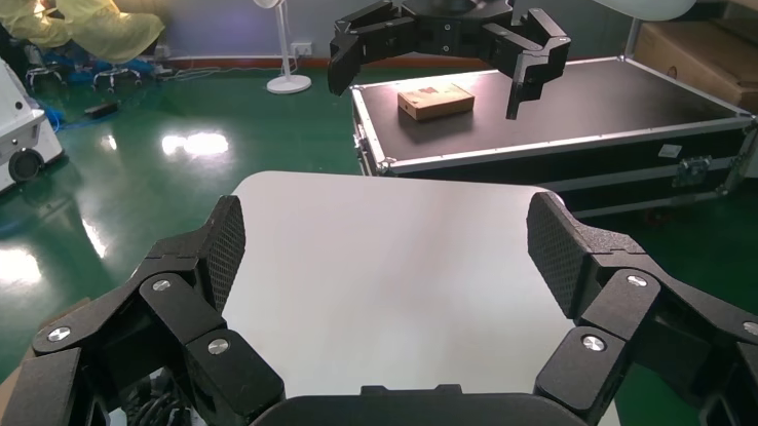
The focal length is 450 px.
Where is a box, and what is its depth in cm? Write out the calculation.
Pixel: (426, 103)
Edges: (400, 107), (472, 96)
Size in the image = sqrt((472 - 400)^2 + (107 - 96)^2) = 73 px
Real size: about 28.0 cm
Depth = focal length * real size / size in the image = 450 * 28.0 / 73 = 172.6 cm
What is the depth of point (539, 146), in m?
1.488
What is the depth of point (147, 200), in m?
2.173
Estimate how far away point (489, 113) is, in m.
1.708
